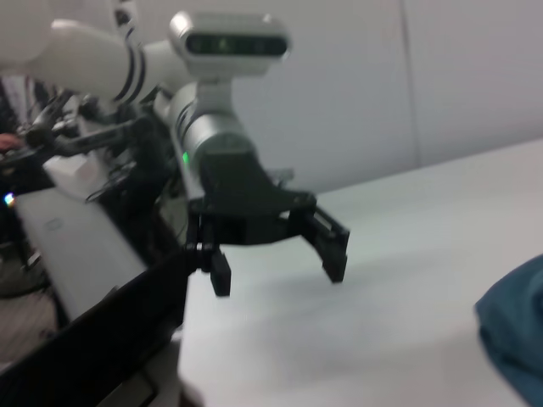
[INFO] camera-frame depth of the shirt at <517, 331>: 37.1 centimetres
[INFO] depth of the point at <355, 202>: 75.6 centimetres
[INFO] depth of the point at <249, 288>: 57.0 centimetres
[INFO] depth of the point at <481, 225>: 58.4 centimetres
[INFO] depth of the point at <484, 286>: 46.6 centimetres
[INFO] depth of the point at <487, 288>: 46.0 centimetres
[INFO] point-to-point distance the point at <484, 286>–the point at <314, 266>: 18.6 centimetres
